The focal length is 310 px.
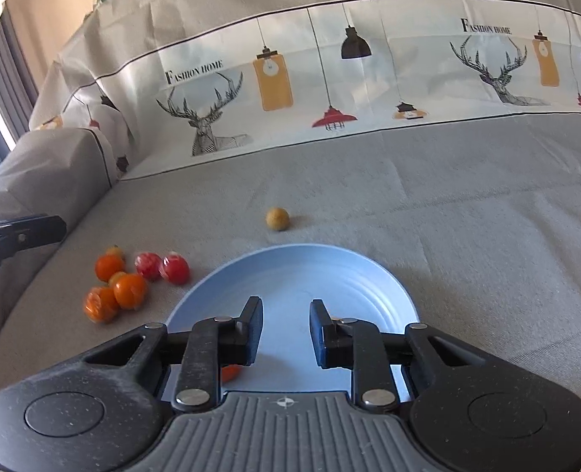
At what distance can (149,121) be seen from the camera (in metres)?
0.599

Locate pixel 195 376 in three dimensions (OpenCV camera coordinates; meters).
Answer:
(-0.022, 0.033, 0.067)

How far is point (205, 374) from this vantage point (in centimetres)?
6.8

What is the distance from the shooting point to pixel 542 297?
199 millimetres

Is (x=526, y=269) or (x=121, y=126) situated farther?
(x=121, y=126)

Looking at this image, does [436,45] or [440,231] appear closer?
[440,231]

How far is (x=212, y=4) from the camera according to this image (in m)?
0.482

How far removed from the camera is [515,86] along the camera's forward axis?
473 millimetres

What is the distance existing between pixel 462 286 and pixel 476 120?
35.2cm

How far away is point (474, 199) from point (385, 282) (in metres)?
0.171

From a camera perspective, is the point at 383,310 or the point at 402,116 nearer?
the point at 383,310

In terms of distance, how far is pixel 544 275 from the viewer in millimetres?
212

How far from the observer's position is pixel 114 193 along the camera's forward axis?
1.704ft

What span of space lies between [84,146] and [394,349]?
55.6cm

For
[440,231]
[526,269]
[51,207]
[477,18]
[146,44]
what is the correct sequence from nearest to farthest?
[526,269], [440,231], [51,207], [477,18], [146,44]

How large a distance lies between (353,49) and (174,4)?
1.233 ft

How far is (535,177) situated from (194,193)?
1.564 feet

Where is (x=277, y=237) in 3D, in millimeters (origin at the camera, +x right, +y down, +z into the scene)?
(-15, 1, 344)

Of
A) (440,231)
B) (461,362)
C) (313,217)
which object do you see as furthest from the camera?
(313,217)

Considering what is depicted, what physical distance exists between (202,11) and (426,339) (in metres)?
0.659

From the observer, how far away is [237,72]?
1.807 ft

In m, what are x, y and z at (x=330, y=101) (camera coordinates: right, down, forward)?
(0.075, -0.251, 0.552)

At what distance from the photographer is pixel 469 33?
1.472 ft
